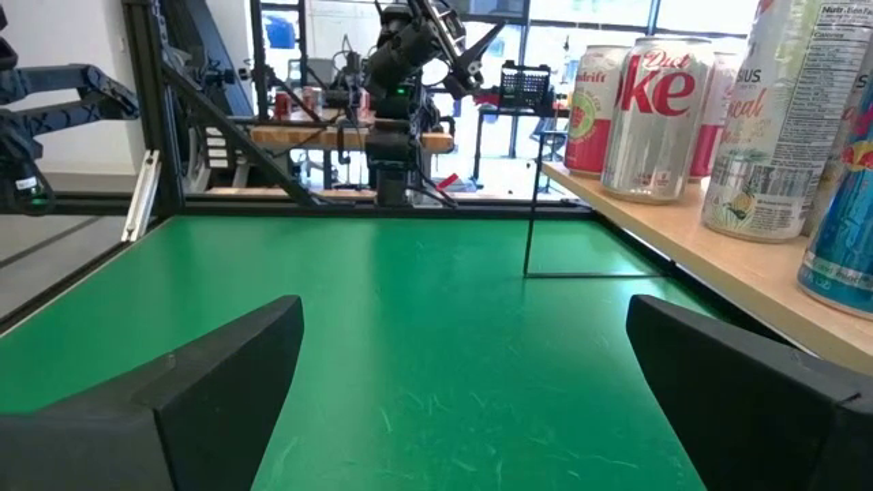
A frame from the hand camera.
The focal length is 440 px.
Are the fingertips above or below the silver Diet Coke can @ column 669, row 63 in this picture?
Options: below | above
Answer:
below
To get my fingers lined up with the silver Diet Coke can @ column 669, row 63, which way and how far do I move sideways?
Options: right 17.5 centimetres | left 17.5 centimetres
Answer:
right 17.5 centimetres
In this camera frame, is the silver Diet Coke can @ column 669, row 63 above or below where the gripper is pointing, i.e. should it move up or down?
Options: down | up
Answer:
up
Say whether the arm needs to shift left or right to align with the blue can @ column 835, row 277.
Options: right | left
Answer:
right
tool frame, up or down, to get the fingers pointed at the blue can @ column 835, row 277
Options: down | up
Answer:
down
